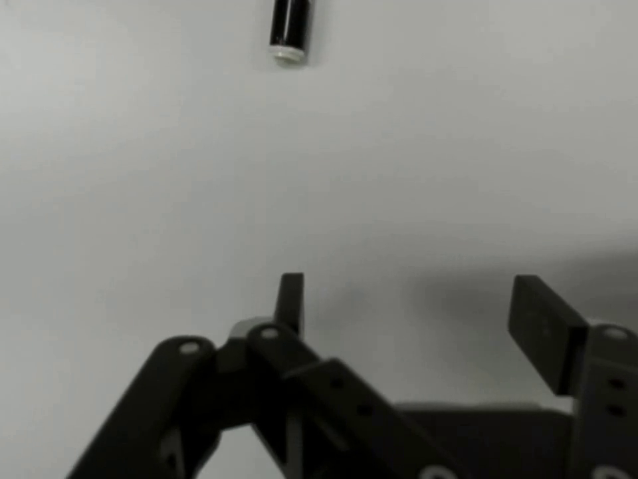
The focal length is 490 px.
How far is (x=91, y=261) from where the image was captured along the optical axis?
10.18 inches

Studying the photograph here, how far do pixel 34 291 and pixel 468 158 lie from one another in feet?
0.778

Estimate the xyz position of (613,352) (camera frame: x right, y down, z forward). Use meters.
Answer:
(0.068, 0.026, 0.112)

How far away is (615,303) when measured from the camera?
230mm

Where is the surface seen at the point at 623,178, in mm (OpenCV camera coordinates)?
(136, -27, 218)

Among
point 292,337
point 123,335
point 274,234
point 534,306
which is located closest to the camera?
point 292,337

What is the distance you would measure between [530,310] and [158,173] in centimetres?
18.2

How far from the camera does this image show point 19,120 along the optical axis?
9.75 inches

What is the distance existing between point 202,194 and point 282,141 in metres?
0.049

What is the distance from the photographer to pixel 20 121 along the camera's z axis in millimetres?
248

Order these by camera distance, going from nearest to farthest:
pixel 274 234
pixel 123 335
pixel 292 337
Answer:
pixel 292 337
pixel 274 234
pixel 123 335

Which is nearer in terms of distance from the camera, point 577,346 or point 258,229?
point 577,346

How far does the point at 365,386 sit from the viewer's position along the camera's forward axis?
9.4 centimetres

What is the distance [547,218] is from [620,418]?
0.157 metres

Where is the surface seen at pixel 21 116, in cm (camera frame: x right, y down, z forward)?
(-15.0, -6.2, 24.7)

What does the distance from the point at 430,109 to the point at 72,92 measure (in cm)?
17.4

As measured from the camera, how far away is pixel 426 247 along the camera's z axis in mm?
236

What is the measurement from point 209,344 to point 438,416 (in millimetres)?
55

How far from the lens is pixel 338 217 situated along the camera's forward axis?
23.8 cm

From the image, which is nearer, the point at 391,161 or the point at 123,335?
the point at 391,161

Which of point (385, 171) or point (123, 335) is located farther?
point (123, 335)

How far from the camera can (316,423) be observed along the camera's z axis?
0.296 feet

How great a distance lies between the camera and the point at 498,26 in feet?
0.697
